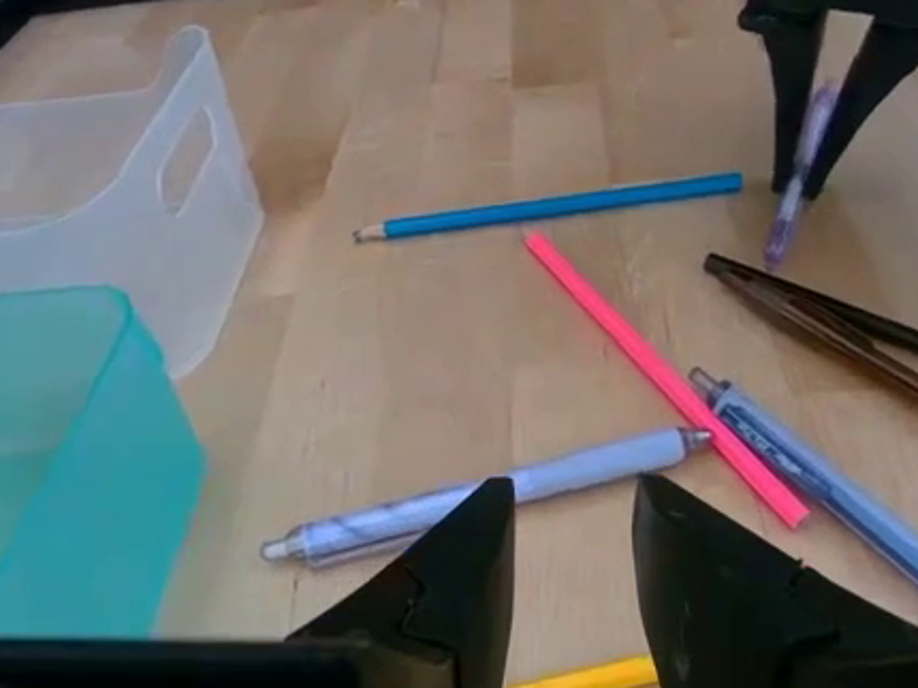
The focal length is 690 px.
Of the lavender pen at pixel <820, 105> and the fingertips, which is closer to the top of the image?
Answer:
The lavender pen at pixel <820, 105>.
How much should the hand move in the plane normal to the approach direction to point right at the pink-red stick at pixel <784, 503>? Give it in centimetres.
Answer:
6.8 centimetres right, 4.3 centimetres down.
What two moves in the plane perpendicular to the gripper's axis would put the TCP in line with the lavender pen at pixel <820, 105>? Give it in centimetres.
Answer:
11.1 centimetres right, 6.9 centimetres up.
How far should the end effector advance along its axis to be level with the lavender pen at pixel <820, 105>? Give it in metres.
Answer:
Approx. 0.198 metres.
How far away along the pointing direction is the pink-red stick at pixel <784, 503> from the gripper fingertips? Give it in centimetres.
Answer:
Approx. 8.1 centimetres.
